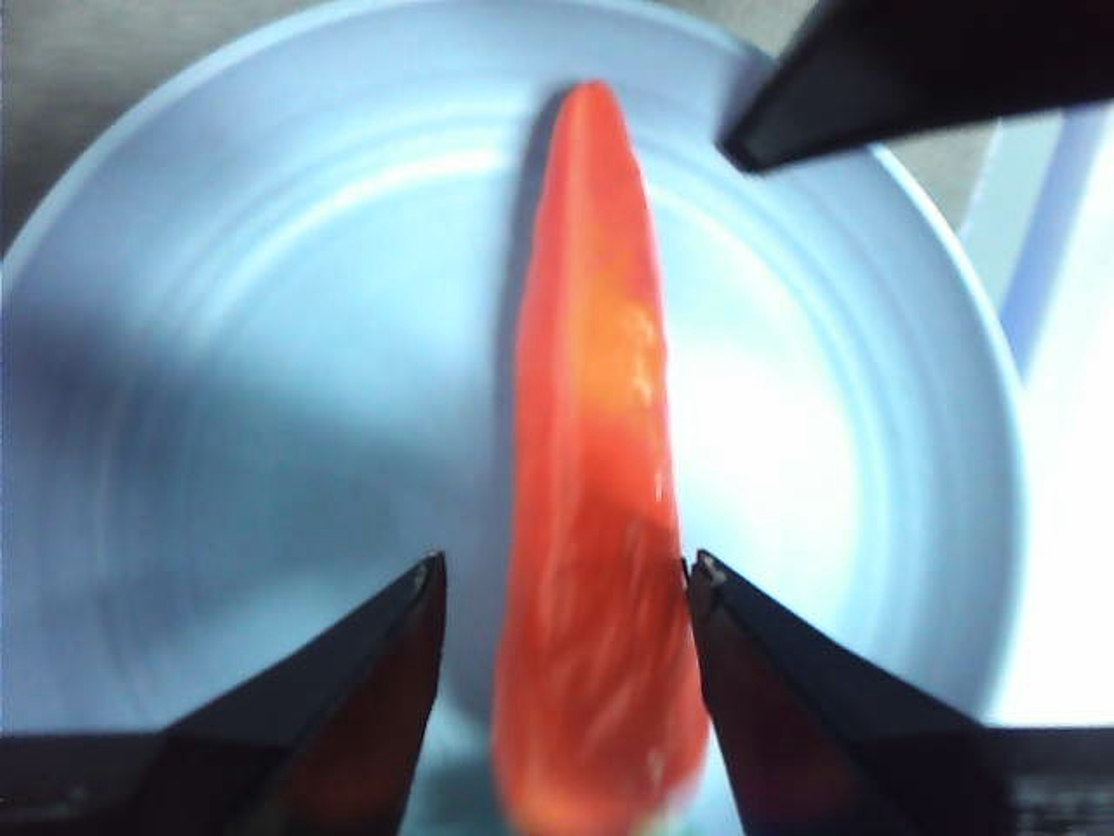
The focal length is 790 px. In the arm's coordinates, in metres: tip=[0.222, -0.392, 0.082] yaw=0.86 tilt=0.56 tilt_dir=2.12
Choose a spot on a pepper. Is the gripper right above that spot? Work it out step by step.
Pepper: pixel (601, 721)
Going straight down, the gripper lands at: (556, 577)
Gap right in the picture ≈ 0.007 m
Gap up in the picture ≈ -0.025 m
Picture right, in the arm's axes = (cos(yaw), sin(yaw)) = (cos(0.86), sin(0.86)) = (0.652, 0.758)
Picture up, in the arm's axes = (-sin(yaw), cos(yaw)) = (-0.758, 0.652)
Move = gap right × picture right + gap up × picture up = 0.007 × (0.652, 0.758) + (-0.025) × (-0.758, 0.652) = (0.024, -0.011) m
Goal = tip + move = (0.222, -0.392) + (0.024, -0.011) = (0.246, -0.403) m
Distance to move = √(0.024² + (-0.011)²) = 0.026 m
Lined up (within 0.02 m)? 0.026 ≥ 0.02, so no
